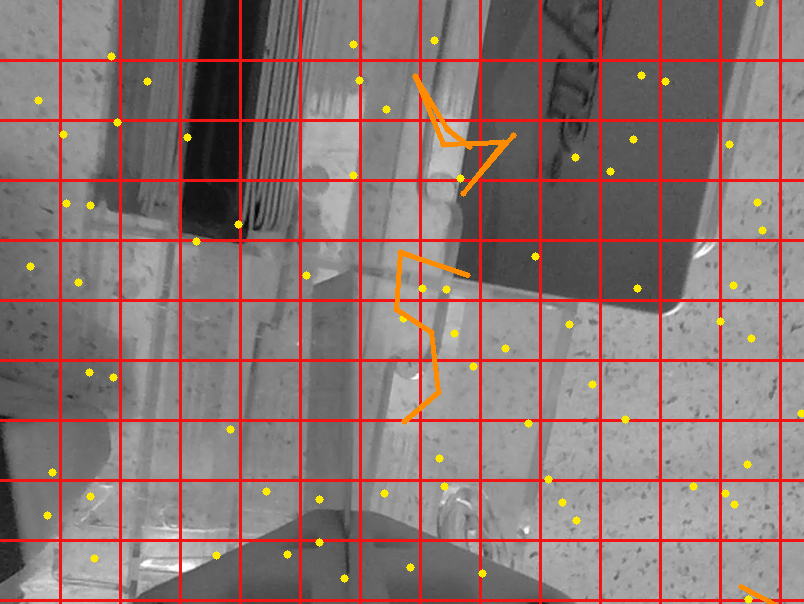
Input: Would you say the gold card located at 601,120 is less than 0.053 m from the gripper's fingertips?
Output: Nope
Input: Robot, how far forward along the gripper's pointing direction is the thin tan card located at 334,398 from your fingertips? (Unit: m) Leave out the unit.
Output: 0.014
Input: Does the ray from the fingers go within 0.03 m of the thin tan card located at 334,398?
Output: Yep
